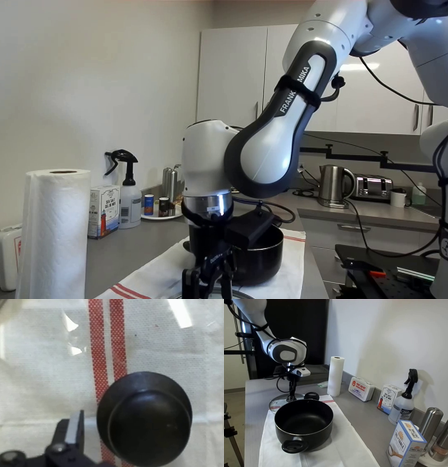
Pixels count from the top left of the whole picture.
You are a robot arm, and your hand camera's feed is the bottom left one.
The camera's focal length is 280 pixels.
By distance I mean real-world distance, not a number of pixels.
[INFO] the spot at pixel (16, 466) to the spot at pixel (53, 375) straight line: 11 centimeters
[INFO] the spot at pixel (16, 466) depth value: 10 centimeters
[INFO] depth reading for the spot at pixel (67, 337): 20 centimeters
